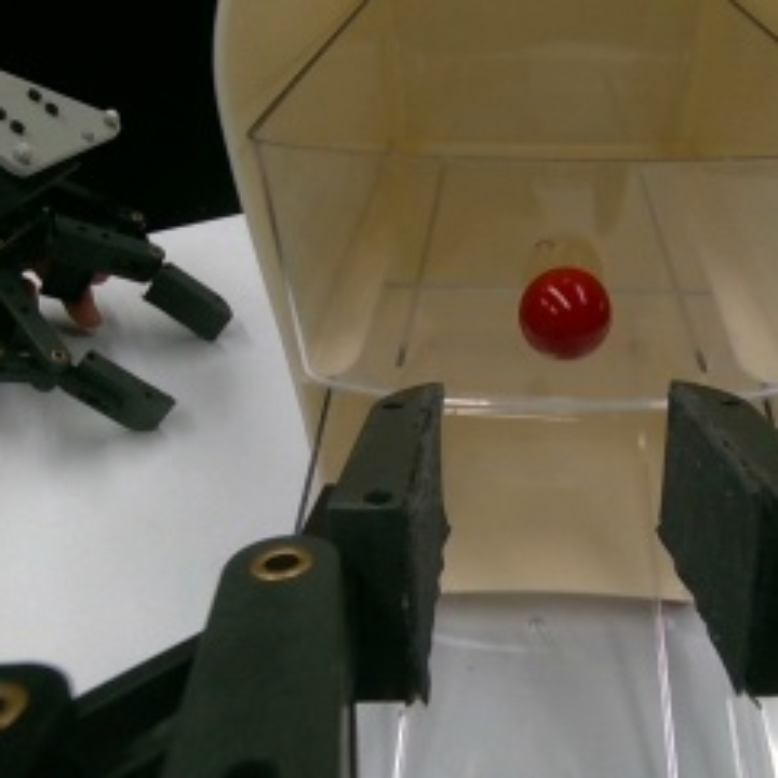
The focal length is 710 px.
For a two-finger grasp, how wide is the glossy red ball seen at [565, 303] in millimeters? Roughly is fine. 17
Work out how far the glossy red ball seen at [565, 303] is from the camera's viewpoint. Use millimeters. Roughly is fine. 131
